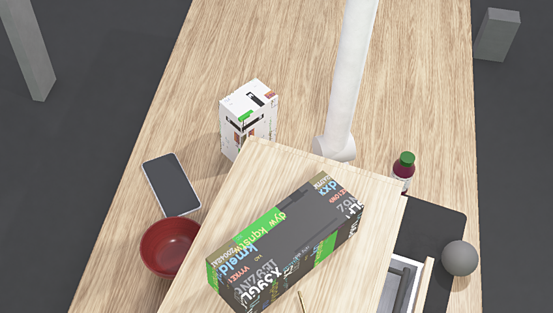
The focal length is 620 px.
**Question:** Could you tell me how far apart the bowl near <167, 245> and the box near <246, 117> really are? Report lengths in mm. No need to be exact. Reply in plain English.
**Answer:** ~286 mm

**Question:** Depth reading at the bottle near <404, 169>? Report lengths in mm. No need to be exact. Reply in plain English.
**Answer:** Estimated at 1211 mm.

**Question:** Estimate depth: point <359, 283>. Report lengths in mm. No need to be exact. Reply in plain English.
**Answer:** It's about 827 mm away.

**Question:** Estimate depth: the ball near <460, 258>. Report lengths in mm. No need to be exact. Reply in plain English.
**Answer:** 1119 mm or so.

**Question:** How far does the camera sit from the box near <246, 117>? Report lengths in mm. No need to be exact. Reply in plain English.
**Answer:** I'd estimate 1180 mm.

